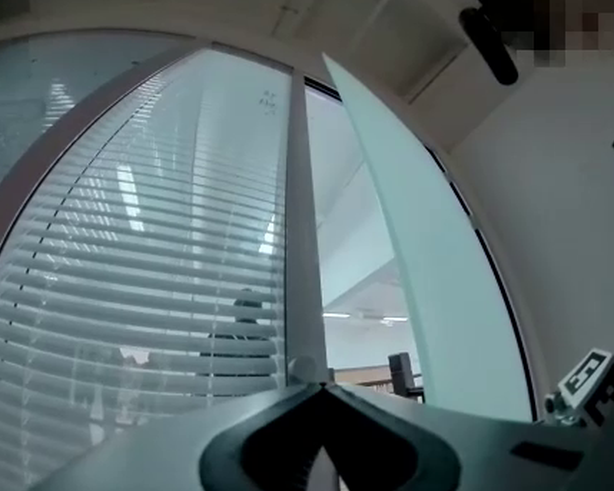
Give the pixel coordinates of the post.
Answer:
[294,226]

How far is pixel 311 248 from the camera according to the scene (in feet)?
1.070

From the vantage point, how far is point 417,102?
1.981 metres

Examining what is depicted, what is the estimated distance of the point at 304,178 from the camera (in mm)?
410

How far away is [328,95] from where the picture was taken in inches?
36.59

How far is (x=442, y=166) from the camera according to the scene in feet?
3.518

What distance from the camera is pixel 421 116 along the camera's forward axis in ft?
6.299

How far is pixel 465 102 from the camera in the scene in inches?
57.90
